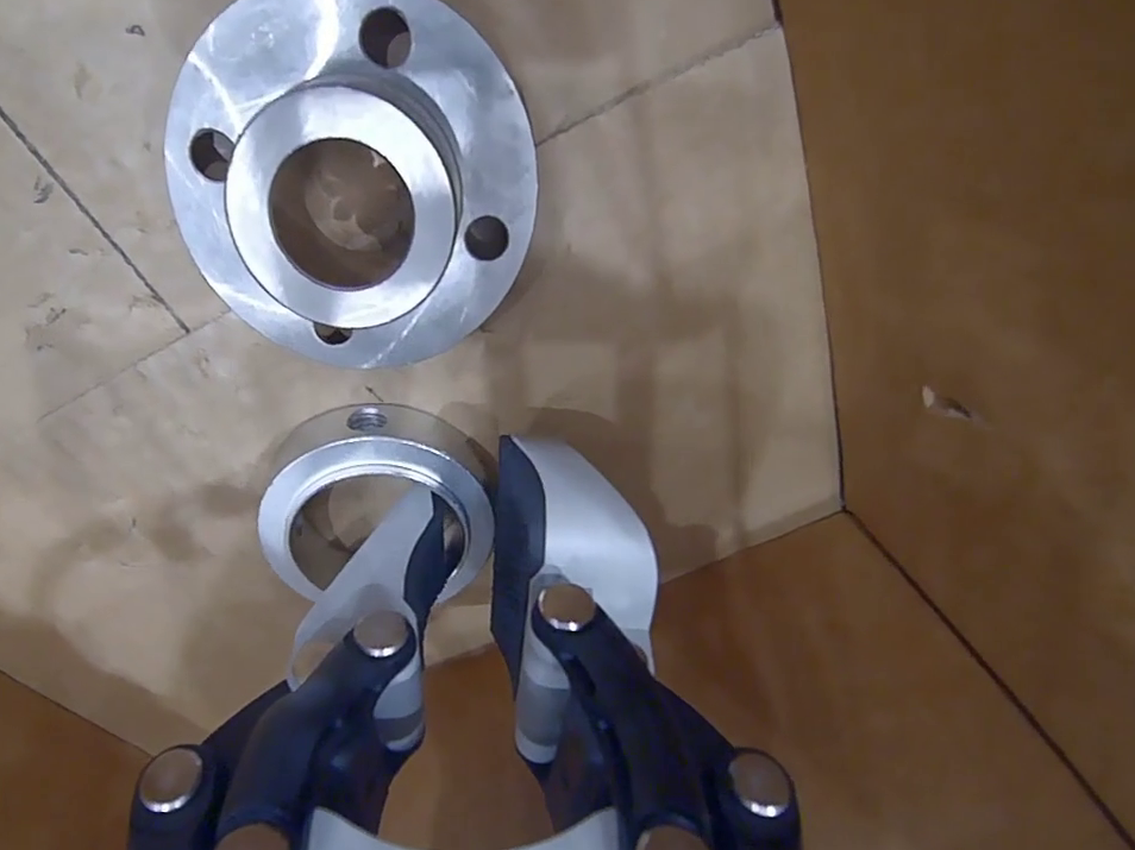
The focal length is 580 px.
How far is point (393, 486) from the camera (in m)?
0.129
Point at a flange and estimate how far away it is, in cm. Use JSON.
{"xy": [330, 86], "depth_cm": 7.4}
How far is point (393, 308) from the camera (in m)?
0.090
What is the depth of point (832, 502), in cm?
14.8
